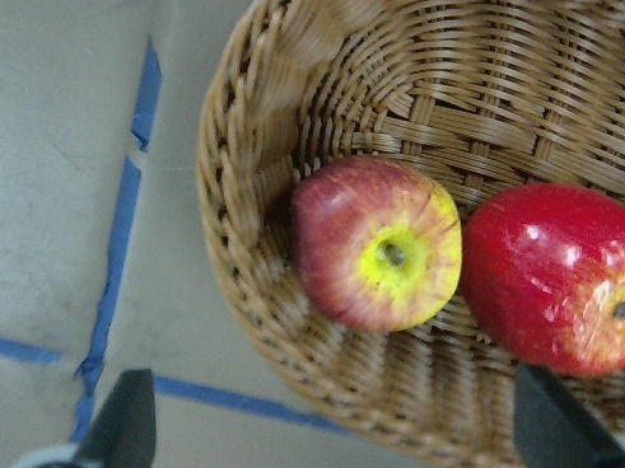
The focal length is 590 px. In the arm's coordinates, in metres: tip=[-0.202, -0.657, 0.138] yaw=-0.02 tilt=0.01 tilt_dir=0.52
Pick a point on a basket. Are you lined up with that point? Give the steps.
Basket: pixel (481, 26)
Where the gripper would land: (320, 307)
Error right in the image ≈ 0.079 m
Error up in the image ≈ 0.112 m
Image right, in the arm's axes = (cos(yaw), sin(yaw)) = (cos(-0.02), sin(-0.02)) = (1.000, -0.020)
Image up, in the arm's axes = (-sin(yaw), cos(yaw)) = (0.020, 1.000)
Move = error right × image right + error up × image up = 0.079 × (1.000, -0.020) + 0.112 × (0.020, 1.000) = (0.081, 0.110) m
Goal = tip + move = (-0.202, -0.657) + (0.081, 0.110) = (-0.121, -0.547) m
Distance to move = √(0.081² + 0.110²) = 0.137 m
Lined up (within 0.02 m)? 0.137 ≥ 0.02, so no
